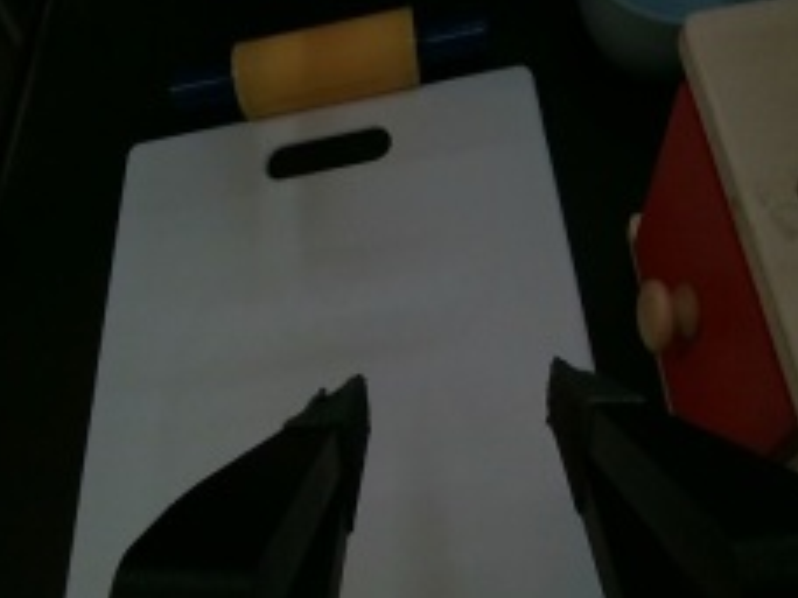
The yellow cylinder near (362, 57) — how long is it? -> around 11.0 cm
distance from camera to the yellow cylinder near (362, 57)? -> around 32.5 cm
